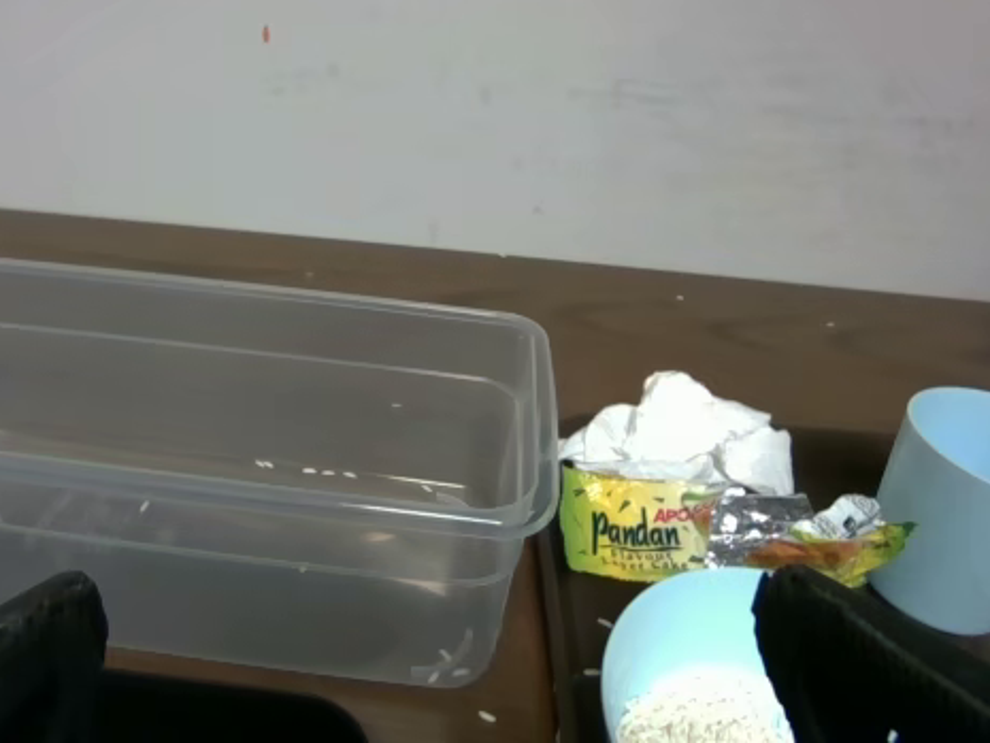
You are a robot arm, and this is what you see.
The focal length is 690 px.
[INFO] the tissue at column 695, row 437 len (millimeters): 104
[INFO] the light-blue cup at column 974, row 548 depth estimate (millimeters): 257
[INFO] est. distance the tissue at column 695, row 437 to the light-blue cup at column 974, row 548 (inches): 5
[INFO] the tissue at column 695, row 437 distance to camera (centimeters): 35
